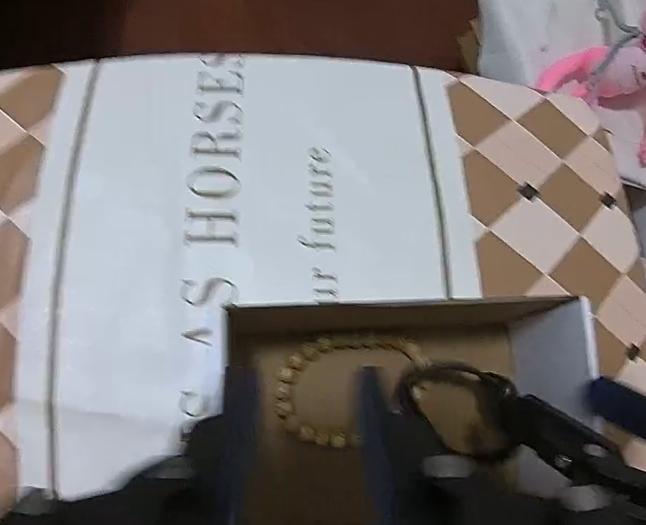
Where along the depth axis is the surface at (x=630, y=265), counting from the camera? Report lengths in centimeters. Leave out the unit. 30.3
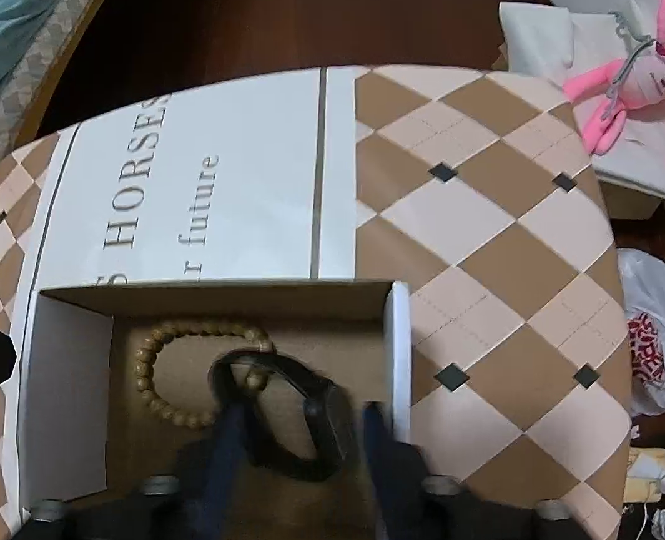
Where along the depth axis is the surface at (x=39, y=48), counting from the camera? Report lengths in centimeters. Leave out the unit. 39.7
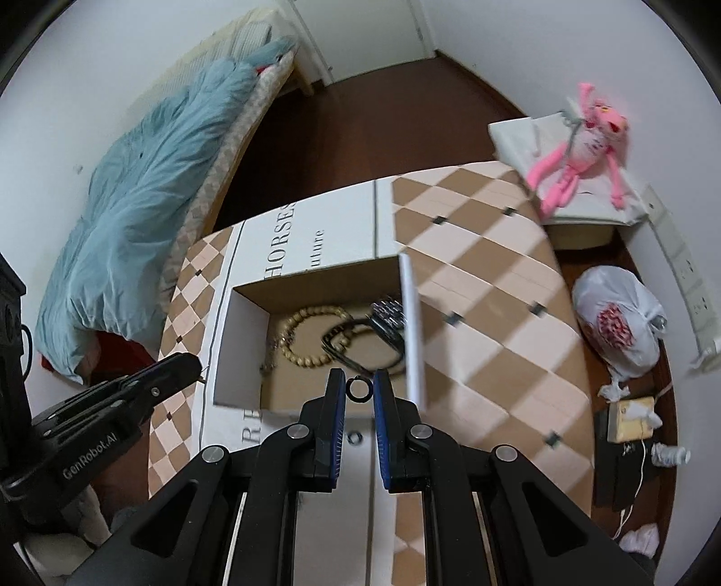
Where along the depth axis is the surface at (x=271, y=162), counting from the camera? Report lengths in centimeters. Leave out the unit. 135.4
